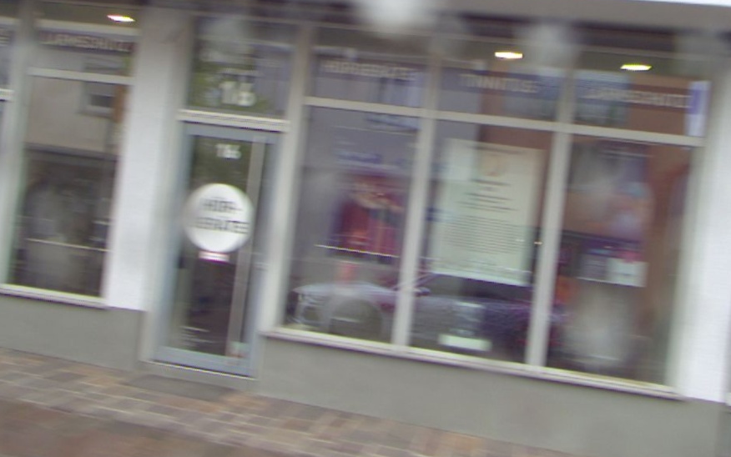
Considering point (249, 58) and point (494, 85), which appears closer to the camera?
point (494, 85)

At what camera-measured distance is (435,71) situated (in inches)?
280

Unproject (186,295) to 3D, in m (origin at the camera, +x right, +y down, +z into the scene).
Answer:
(-1.85, 0.67, 8.53)

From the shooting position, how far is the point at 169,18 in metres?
7.60

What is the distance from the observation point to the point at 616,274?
7.19 m

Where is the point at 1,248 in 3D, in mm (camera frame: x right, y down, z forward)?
(-3438, 192, 7814)

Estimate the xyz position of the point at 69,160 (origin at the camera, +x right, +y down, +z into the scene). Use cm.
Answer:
(-542, -120, 1519)

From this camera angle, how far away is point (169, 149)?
7.63m

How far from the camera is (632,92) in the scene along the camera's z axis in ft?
22.6

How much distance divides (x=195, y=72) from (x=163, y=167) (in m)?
0.90

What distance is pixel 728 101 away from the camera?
21.8ft

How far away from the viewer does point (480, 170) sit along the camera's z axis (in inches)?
291

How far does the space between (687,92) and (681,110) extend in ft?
3.73

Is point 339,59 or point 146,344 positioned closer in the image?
point 146,344

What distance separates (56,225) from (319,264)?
253 inches

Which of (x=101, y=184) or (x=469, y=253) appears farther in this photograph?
(x=101, y=184)

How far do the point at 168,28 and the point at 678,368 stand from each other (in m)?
5.31

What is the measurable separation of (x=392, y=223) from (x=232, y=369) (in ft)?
6.27

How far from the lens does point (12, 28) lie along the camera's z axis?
9.13 meters

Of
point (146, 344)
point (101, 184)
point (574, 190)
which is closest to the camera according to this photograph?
point (146, 344)

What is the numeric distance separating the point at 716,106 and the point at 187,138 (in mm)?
4581

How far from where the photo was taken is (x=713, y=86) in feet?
22.2

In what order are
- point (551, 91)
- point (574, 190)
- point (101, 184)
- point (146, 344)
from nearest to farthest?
1. point (551, 91)
2. point (146, 344)
3. point (574, 190)
4. point (101, 184)
